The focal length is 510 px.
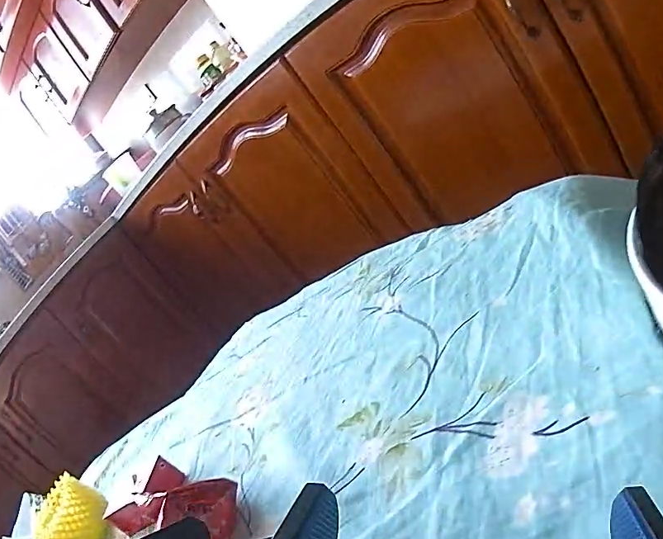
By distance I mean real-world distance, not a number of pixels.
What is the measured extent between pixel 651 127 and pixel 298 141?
67.2cm

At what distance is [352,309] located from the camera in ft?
1.410

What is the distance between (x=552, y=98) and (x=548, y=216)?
0.514 meters

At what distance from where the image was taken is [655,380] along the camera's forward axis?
0.540ft

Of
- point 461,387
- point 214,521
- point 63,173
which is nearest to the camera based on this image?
point 461,387

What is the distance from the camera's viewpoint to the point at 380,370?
32.2cm

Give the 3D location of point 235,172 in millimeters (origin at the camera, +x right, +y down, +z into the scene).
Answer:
(-233, -230, 1183)

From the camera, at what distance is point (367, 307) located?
408 mm

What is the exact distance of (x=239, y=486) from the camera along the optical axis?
332mm

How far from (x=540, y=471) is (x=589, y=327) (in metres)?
0.078

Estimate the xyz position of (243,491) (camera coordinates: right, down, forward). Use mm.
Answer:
(-67, 147, 324)

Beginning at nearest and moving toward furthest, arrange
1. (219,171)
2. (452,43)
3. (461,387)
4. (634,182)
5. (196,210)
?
(461,387), (634,182), (452,43), (219,171), (196,210)

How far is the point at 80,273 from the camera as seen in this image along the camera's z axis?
1.448 m

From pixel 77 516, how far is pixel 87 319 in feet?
3.611

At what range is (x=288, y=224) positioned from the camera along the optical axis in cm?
120.7

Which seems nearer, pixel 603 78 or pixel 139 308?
pixel 603 78

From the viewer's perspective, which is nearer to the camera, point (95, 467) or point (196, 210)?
point (95, 467)

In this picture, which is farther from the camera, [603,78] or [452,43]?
[452,43]

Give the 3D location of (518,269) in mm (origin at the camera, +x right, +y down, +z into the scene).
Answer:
(116, -2, 303)

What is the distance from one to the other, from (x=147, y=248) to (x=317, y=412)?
137.8 cm

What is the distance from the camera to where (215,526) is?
0.289 meters

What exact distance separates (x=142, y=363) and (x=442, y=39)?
124.1 cm

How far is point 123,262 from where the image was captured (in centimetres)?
155.1
